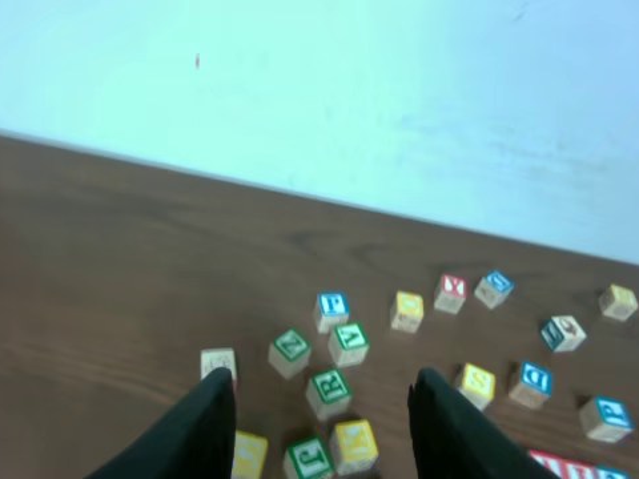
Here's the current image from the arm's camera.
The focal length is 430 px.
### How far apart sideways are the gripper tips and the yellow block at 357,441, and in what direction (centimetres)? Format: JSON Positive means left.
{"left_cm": -3.2}

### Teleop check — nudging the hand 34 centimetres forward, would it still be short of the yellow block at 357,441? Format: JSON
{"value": false}

